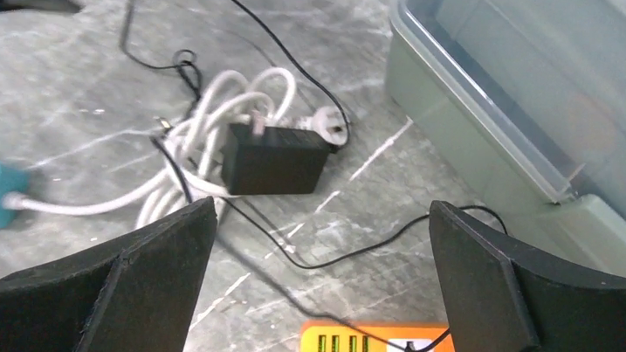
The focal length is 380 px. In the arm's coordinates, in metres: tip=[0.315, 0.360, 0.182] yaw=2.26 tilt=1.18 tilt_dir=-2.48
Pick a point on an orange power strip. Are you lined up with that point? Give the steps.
Orange power strip: pixel (337, 350)
Going straight down, the gripper lands at: (317, 247)
Error right in the picture ~ 0.016 m
Error up in the picture ~ -0.074 m
Picture right, in the arm's axes = (cos(yaw), sin(yaw)) = (cos(2.26), sin(2.26)) = (-0.636, 0.772)
Picture up, in the arm's axes = (-sin(yaw), cos(yaw)) = (-0.772, -0.636)
Move = error right * picture right + error up * picture up = 0.016 * (-0.636, 0.772) + (-0.074) * (-0.772, -0.636) = (0.047, 0.059) m
Target = tip + move = (0.315, 0.360) + (0.047, 0.059) = (0.362, 0.419) m
Distance to move = sqrt(0.047**2 + 0.059**2) = 0.075 m
Lined up (within 0.02 m)? 0.075 >= 0.02, so no
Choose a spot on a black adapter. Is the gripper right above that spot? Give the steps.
Black adapter: pixel (275, 159)
Going straight down, the gripper lands at: (317, 247)
Error right in the picture ~ -0.032 m
Error up in the picture ~ 0.056 m
Picture right, in the arm's axes = (cos(yaw), sin(yaw)) = (cos(2.26), sin(2.26)) = (-0.636, 0.772)
Picture up, in the arm's axes = (-sin(yaw), cos(yaw)) = (-0.772, -0.636)
Move = error right * picture right + error up * picture up = -0.032 * (-0.636, 0.772) + 0.056 * (-0.772, -0.636) = (-0.023, -0.060) m
Target = tip + move = (0.315, 0.360) + (-0.023, -0.060) = (0.292, 0.300) m
Distance to move = sqrt((-0.023)**2 + (-0.060)**2) = 0.064 m
Lined up (within 0.02 m)? 0.064 >= 0.02, so no
